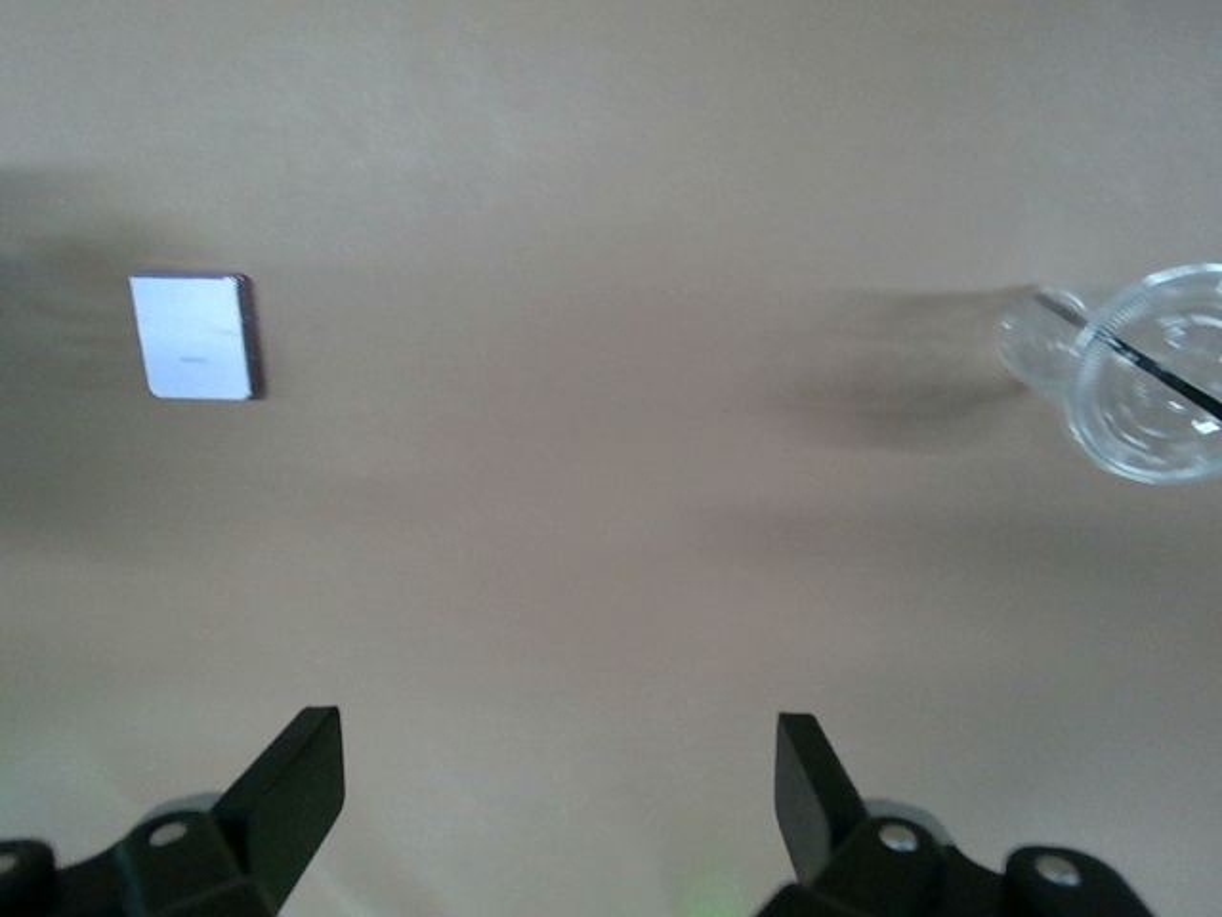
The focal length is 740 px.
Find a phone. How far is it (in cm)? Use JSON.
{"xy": [193, 339], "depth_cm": 50.4}
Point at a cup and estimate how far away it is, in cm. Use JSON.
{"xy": [1138, 365], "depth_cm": 33.0}
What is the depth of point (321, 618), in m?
0.581
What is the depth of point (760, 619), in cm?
54.2
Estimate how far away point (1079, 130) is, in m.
0.425
